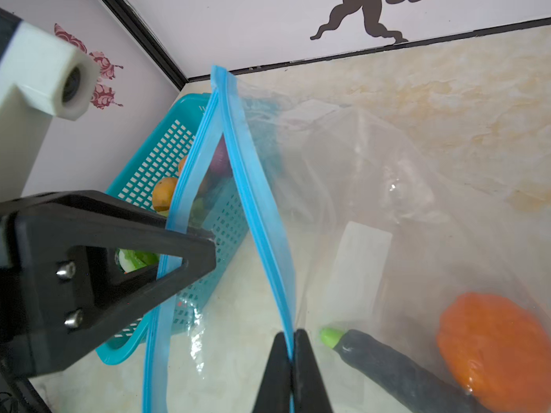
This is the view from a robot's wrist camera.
**Question:** If I drew a straight line from the surface at column 495, row 98 to the surface at column 10, row 394, how long would it be in inches?
**Answer:** About 34.5 in, straight-line.

**Question:** Determine whether the surface at column 209, row 341 or the surface at column 464, row 187 is closer to the camera.
**Answer:** The surface at column 464, row 187.

**Question:** The surface at column 432, row 141 or the surface at column 364, row 361: which one is farther away from the camera?
**Answer:** The surface at column 432, row 141 sits farther back.

**Question:** Camera distance of the surface at column 10, row 394 in inches?
**Answer:** I'd say 19.3 in.

**Question:** How much distance separates the camera from the surface at column 507, row 166 in inches?
**Answer:** Looks like 11.3 in.

**Question:** how far apart the surface at column 507, row 166 and the surface at column 464, row 187
Measure in inches.
**Answer:** That's roughly 2.0 in.

**Question:** How far is the surface at column 209, row 341 from the surface at column 432, row 141 in inches?
**Answer:** Around 15.6 in.

